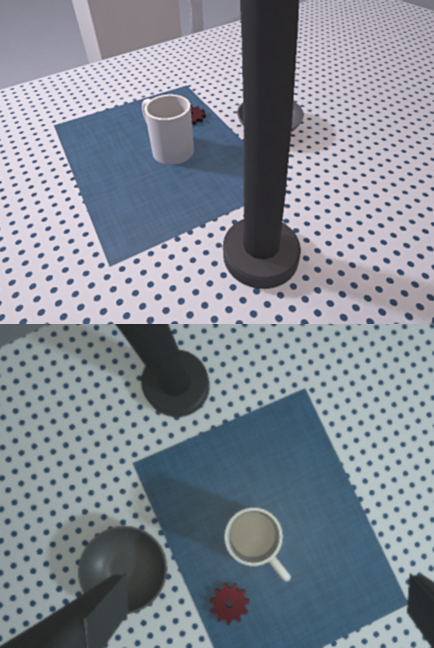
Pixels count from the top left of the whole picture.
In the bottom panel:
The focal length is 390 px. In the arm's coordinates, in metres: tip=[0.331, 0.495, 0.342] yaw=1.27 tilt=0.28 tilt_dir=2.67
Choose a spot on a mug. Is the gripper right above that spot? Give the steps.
Mug: pixel (255, 539)
Spot straight below the gripper: (254, 543)
Gap right in the picture ~ 0.002 m
Gap up in the picture ~ 0.005 m
Picture right, in the arm's axes = (cos(yaw), sin(yaw)) = (cos(1.27), sin(1.27)) = (0.296, 0.955)
Picture up, in the arm's axes = (-sin(yaw), cos(yaw)) = (-0.955, 0.296)
Move = gap right * picture right + gap up * picture up = 0.002 * (0.296, 0.955) + 0.005 * (-0.955, 0.296) = (-0.004, 0.003) m
New position = tip + move = (0.331, 0.495) + (-0.004, 0.003) = (0.327, 0.498) m
Length of the move = sqrt((-0.004)**2 + 0.003**2) = 0.005 m
Lined up (within 0.02 m)? 0.005 < 0.02, so yes
